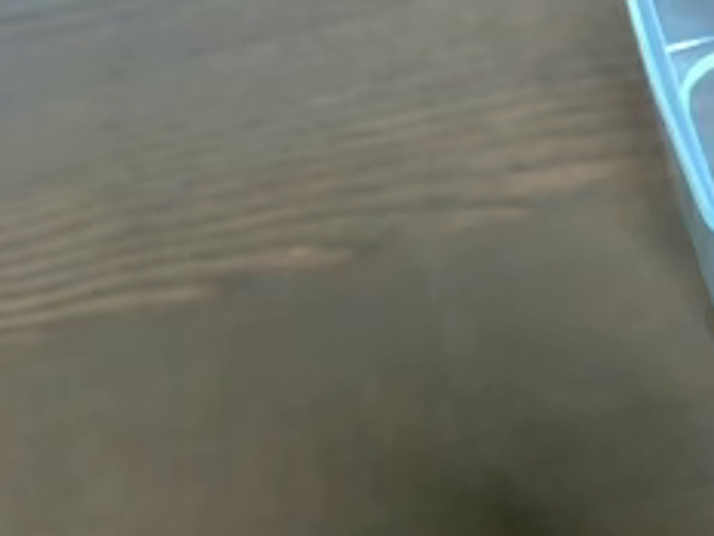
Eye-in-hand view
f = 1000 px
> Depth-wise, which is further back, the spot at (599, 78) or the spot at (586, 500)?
The spot at (599, 78)
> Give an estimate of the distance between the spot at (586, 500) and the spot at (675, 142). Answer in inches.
Roughly 5.0 inches
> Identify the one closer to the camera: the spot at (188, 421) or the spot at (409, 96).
The spot at (188, 421)
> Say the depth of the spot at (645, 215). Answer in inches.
Roughly 15.4 inches
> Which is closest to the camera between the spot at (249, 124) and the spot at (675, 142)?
The spot at (675, 142)
